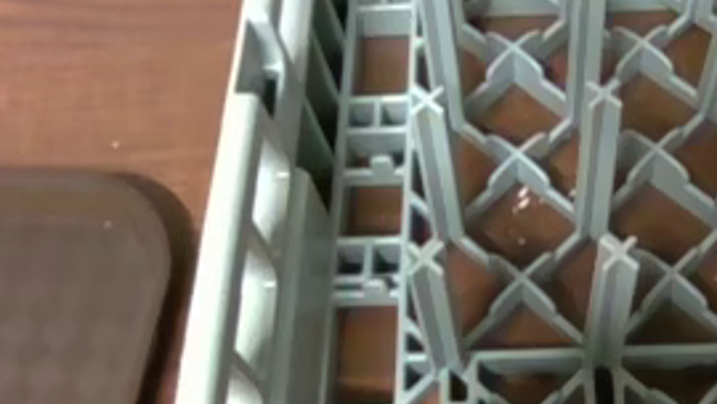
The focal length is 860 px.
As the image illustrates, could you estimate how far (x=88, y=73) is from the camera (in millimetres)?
419

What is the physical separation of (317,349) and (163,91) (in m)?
0.162

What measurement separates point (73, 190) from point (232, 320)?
0.169 meters

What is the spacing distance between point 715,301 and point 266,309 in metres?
0.161

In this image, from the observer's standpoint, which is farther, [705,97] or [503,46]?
[503,46]

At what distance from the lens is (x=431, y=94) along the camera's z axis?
34.5cm

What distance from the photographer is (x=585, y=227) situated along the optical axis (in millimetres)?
311

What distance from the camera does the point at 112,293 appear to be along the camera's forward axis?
352 millimetres

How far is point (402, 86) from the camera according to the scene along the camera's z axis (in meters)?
0.375

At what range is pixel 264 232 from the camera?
0.266m

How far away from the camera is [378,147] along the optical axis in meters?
0.352

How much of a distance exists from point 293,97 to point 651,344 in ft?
0.494

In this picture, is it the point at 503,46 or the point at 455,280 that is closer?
the point at 455,280

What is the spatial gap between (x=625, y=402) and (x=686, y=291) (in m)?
0.046

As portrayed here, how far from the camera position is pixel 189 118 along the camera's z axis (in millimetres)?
394

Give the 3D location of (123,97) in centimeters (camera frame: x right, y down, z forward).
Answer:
(-10.1, -4.6, 40.7)

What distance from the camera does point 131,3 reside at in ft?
1.439

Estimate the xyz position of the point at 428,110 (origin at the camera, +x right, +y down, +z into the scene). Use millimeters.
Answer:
(27, -34, 325)

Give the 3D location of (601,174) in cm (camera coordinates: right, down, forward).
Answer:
(8.1, -0.9, 27.9)

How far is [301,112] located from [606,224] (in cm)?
11.5
